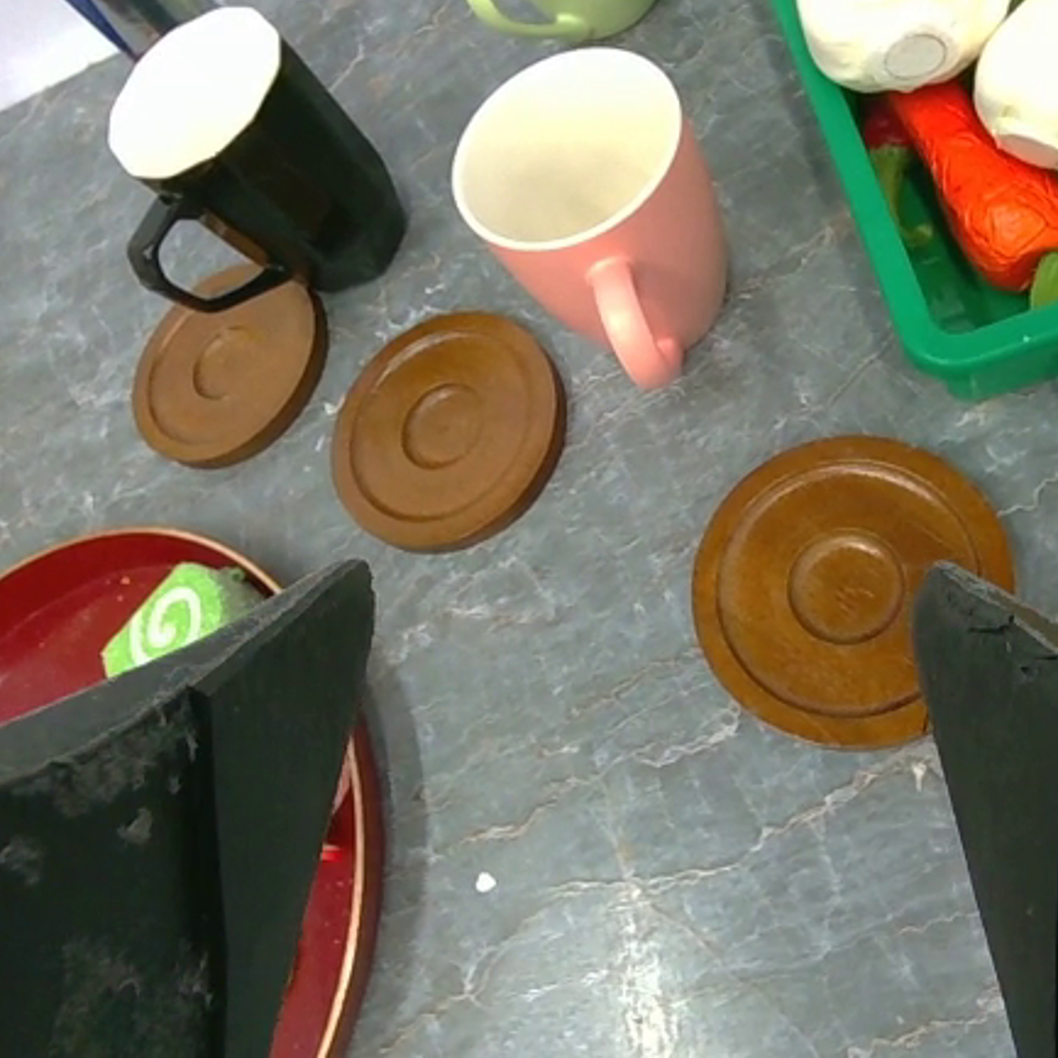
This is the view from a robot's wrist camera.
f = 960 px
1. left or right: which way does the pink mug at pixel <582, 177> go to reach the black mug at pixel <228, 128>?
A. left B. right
A. left
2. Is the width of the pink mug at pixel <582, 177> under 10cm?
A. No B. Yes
B. Yes
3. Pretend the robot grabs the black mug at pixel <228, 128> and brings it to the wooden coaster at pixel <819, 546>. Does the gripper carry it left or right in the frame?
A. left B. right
B. right
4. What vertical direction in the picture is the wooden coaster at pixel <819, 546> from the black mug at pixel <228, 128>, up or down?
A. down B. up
A. down
